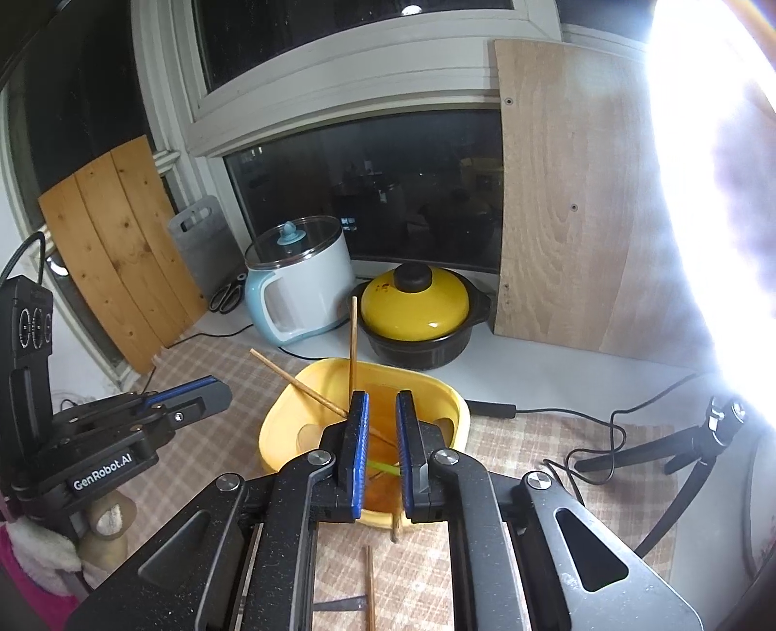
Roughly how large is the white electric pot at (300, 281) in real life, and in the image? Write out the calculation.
Real span ≈ 18.4 cm
Edges: (282, 224), (314, 334)
Span in pixels = sqrt((314 - 282)^2 + (334 - 224)^2) = 115 px
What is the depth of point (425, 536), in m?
0.238
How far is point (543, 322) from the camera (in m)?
0.382
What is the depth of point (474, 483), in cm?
6.5
